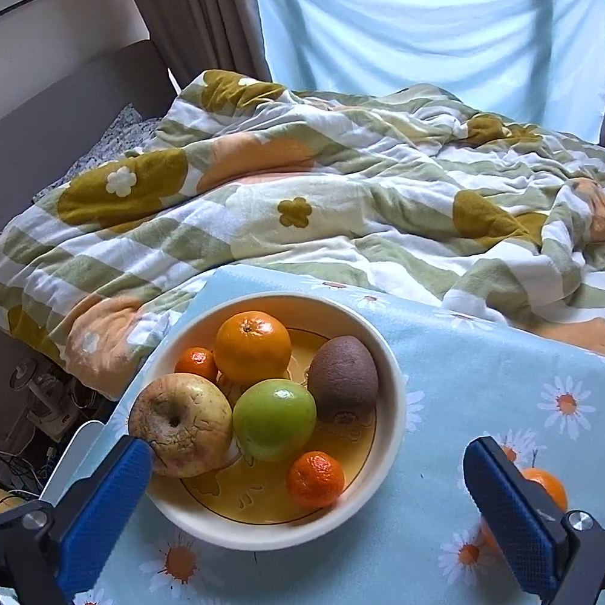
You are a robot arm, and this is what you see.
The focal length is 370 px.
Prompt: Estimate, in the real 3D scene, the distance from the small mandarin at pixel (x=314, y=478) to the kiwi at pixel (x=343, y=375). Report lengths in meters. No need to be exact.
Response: approximately 0.07 meters

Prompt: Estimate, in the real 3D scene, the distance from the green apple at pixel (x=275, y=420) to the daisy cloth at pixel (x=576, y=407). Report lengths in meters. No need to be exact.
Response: approximately 0.24 meters

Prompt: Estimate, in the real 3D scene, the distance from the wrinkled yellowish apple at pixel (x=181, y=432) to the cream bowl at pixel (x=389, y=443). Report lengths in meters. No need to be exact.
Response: approximately 0.13 meters

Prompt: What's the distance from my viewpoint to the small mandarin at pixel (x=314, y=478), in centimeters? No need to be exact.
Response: approximately 21 centimeters

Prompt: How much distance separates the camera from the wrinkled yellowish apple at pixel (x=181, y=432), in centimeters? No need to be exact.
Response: approximately 22 centimeters

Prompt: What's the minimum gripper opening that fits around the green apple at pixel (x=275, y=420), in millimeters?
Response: approximately 54 millimeters

